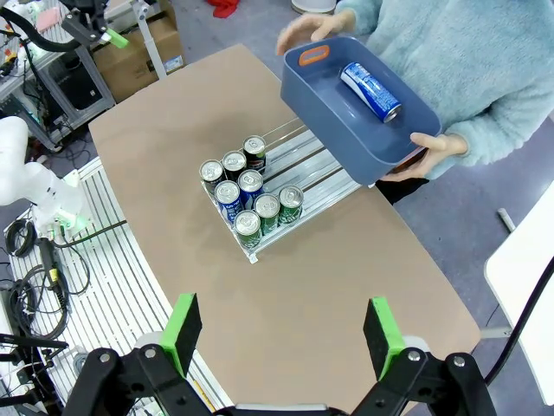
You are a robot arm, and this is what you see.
The depth of the can at <370, 92> is 56.3 cm.
As for the bin at <347, 130> and the dispenser at <316, 169>, the farther away is the dispenser.
Comparing how far the point at <494, 248> and the point at <151, 178> are from the camera, the nearer is the point at <151, 178>.
